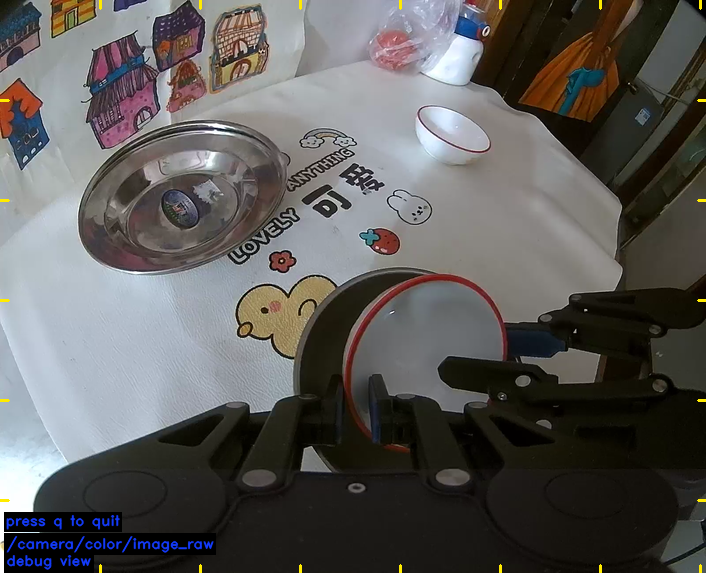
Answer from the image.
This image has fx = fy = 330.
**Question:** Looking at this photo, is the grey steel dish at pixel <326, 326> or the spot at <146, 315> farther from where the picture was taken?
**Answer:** The spot at <146, 315>.

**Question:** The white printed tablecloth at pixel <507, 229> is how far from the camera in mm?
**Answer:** Around 311 mm.

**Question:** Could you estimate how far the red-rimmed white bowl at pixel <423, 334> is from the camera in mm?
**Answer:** Around 162 mm.

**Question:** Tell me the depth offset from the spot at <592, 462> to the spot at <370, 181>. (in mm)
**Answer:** Around 243 mm.

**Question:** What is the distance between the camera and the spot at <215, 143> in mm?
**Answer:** Around 248 mm.

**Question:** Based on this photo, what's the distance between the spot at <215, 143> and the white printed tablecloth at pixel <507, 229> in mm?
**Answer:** Around 294 mm.

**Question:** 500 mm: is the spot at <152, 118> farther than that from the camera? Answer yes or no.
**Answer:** No.

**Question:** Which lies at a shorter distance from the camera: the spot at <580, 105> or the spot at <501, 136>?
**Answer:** The spot at <501, 136>.

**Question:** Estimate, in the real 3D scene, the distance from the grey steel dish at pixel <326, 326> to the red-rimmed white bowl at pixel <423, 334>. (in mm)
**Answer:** Around 48 mm.

